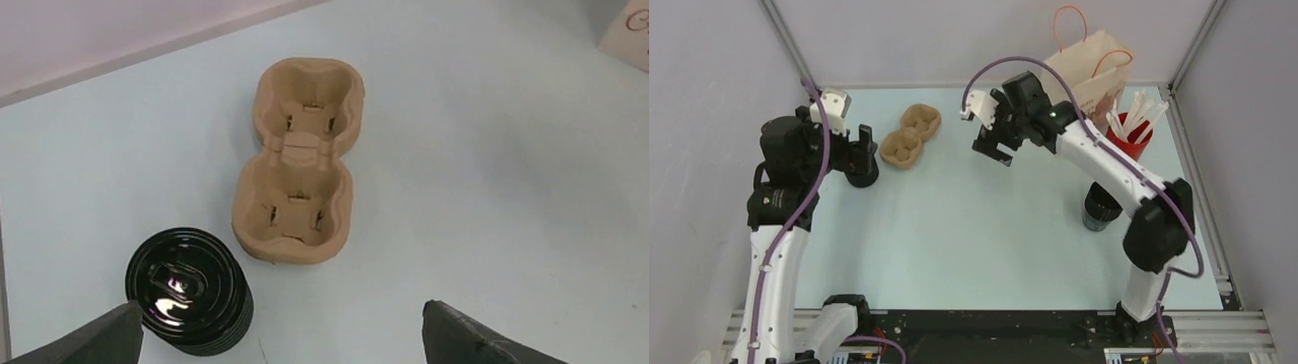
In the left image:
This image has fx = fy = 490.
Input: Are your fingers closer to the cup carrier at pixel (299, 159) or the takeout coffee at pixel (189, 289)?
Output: the takeout coffee
